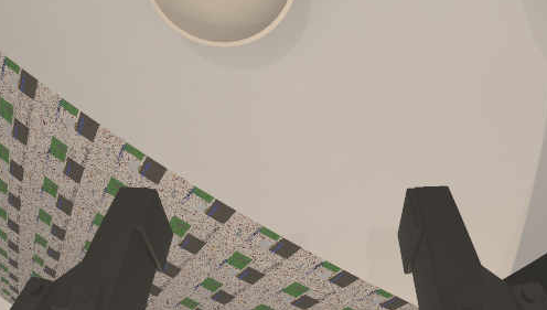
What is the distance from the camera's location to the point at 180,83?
30.1 cm

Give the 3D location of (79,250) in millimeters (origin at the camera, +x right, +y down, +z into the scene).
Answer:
(-1195, 589, 2284)

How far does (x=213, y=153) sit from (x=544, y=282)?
448mm

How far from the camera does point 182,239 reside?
6.329ft

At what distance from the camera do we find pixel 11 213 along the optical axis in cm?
225.2

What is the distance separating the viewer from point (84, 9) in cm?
27.7

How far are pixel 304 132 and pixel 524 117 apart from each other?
0.17 metres

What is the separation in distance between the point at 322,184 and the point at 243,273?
177.1 cm

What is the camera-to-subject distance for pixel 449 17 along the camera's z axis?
0.740ft

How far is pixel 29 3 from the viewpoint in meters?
0.28

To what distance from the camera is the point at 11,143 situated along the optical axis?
5.918 ft

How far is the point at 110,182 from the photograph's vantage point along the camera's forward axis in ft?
5.84

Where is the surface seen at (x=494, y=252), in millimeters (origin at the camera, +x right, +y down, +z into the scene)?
(211, 97, 348)

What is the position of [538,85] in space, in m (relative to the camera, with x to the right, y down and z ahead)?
(0.182, -0.047, 0.237)

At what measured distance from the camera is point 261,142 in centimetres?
32.0
